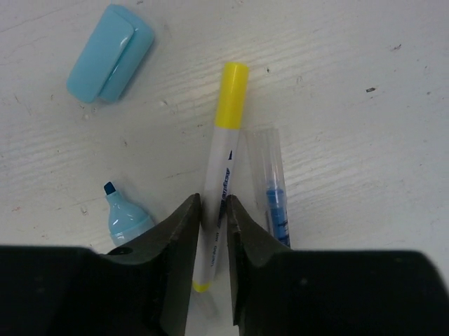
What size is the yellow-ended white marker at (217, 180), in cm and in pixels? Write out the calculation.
True size ≈ 12.4 cm
Edge pixels: (199, 291), (237, 63)
Apparent size = √((237 − 199)² + (291 − 63)²) = 231 px
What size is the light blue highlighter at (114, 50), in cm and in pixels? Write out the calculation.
True size ≈ 4.5 cm
Edge pixels: (85, 101), (135, 15)
Apparent size = √((135 − 85)² + (101 − 15)²) = 99 px
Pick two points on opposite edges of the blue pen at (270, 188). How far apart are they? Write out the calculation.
True size ≈ 1.5 cm
Edge pixels: (255, 191), (284, 186)
Apparent size = √((284 − 255)² + (191 − 186)²) = 29 px
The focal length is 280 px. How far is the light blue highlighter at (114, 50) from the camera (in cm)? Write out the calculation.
Distance = focal length × true size / apparent size = 280 × 4.5 / 99 = 12.7 cm
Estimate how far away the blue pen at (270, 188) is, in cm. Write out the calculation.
Distance = focal length × true size / apparent size = 280 × 1.5 / 29 = 14.5 cm
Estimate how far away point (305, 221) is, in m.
0.151
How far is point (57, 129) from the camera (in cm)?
14.6
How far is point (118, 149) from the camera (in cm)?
14.7
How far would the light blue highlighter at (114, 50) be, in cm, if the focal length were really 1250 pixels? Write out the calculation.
Distance = focal length × true size / apparent size = 1250 × 4.5 / 99 = 56.8 cm
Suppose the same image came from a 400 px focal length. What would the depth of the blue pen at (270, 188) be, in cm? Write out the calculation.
Distance = focal length × true size / apparent size = 400 × 1.5 / 29 = 20.7 cm
